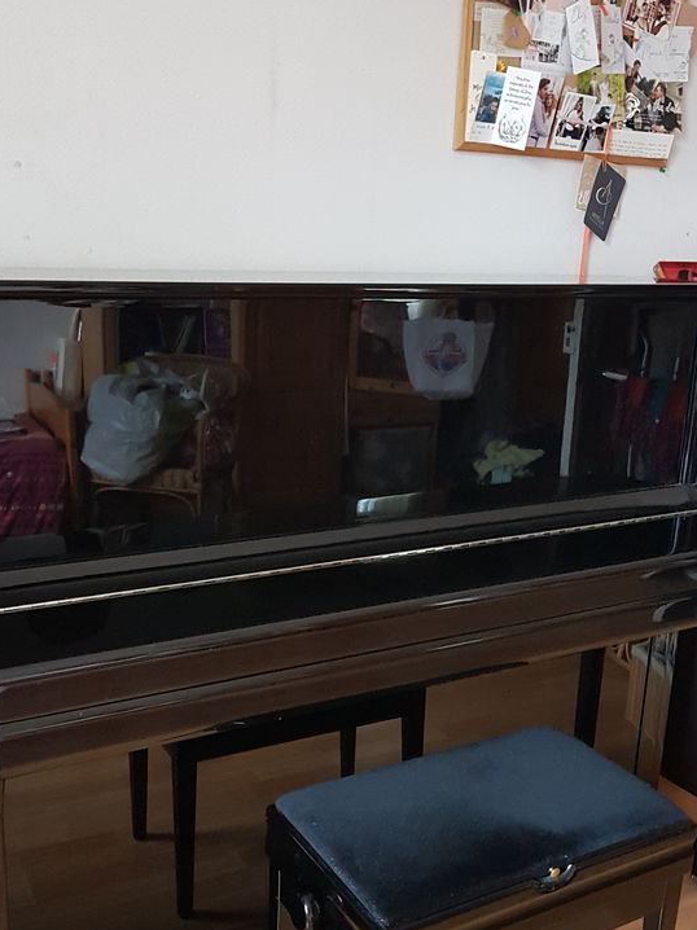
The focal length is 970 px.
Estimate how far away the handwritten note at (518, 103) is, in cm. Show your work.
Edge pixels: (524, 68), (508, 149)
Actual span ≈ 16.9 cm
Span in the image = √((524 - 508)² + (149 - 68)²) = 83 px
Distance from the camera = focal length × actual span / span in the image = 970 × 16.9 / 83 = 197.5 cm
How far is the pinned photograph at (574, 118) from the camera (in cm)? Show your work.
Edge pixels: (582, 94), (564, 151)
Actual span ≈ 13.1 cm
Span in the image = √((582 - 564)² + (151 - 94)²) = 60 px
Distance from the camera = focal length × actual span / span in the image = 970 × 13.1 / 60 = 211.8 cm
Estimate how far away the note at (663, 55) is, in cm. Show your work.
Edge pixels: (671, 26), (671, 83)
Actual span ≈ 12.8 cm
Span in the image = 83 - 26 = 57 px
Distance from the camera = focal length × actual span / span in the image = 970 × 12.8 / 57 = 217.8 cm
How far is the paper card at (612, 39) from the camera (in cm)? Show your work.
Edge pixels: (610, 4), (613, 74)
Actual span ≈ 14.9 cm
Span in the image = √((613 - 610)² + (74 - 4)²) = 70 px
Distance from the camera = focal length × actual span / span in the image = 970 × 14.9 / 70 = 206.5 cm
